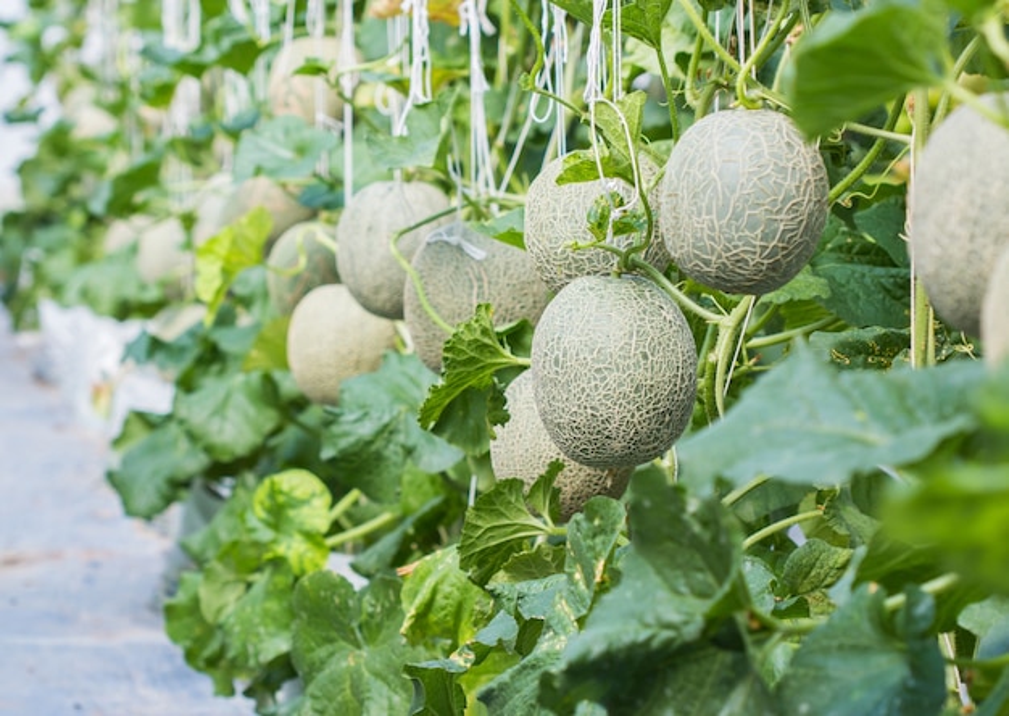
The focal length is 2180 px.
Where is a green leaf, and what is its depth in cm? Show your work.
Pixel: (830, 423)
Edges: (679, 452), (975, 384)
Apparent size = √((975 - 679)² + (452 - 384)²) = 304 px
Physical size ≈ 17.2 cm
Distance = focal length · physical size / apparent size = 2180 · 17.2 / 304 = 123.3 cm
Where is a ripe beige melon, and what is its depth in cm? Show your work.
Pixel: (540, 450)
Edges: (505, 397), (618, 497)
Apparent size = √((618 - 505)² + (497 - 397)²) = 151 px
Physical size ≈ 13.1 cm
Distance = focal length · physical size / apparent size = 2180 · 13.1 / 151 = 189.1 cm
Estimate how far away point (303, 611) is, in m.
2.290
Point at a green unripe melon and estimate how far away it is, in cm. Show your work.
Pixel: (613, 371)
Edges: (606, 276), (619, 466)
Apparent size = √((619 - 606)² + (466 - 276)²) = 190 px
Physical size ≈ 14.5 cm
Distance = focal length · physical size / apparent size = 2180 · 14.5 / 190 = 166.4 cm
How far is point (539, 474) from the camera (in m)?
1.872
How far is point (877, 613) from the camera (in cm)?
131.5
